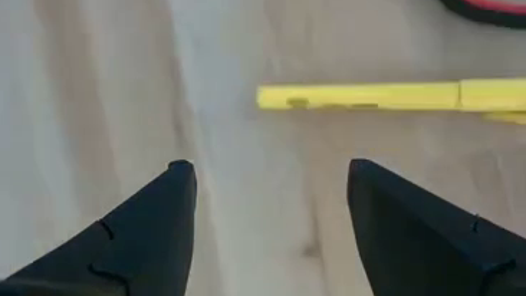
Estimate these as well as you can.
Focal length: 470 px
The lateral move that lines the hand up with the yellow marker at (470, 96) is 6.8 cm right.
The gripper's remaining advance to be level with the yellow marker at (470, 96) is 5.5 cm.
